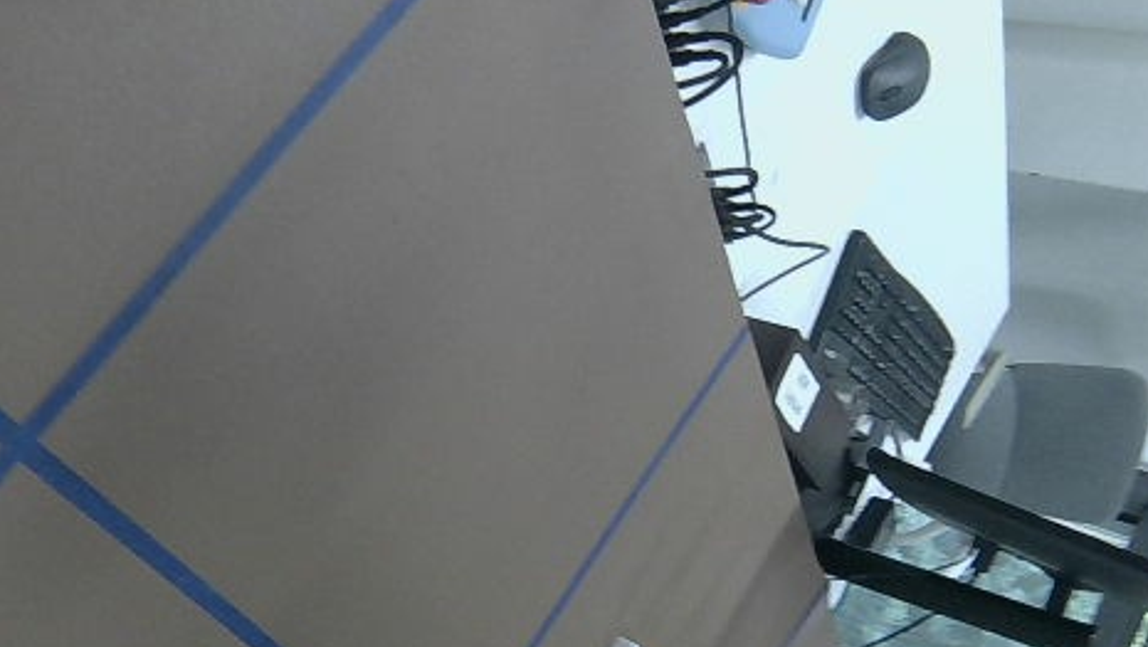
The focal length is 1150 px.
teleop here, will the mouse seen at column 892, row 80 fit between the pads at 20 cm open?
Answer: Yep
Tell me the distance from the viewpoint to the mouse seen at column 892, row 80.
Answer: 109.6 cm or so.
